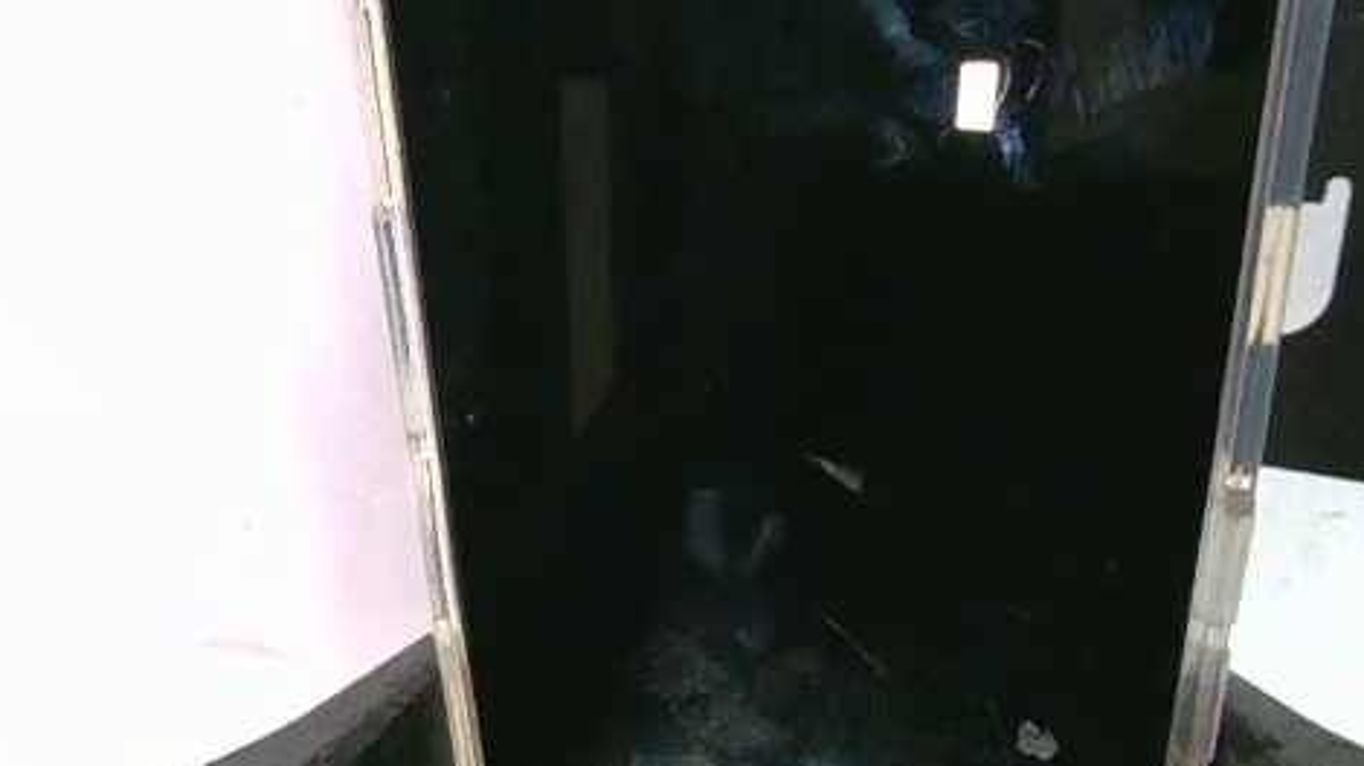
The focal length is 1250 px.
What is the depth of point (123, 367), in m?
0.409
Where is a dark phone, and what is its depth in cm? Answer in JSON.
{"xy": [828, 59], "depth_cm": 9.0}
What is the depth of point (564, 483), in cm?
11.1
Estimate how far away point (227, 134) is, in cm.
38.8
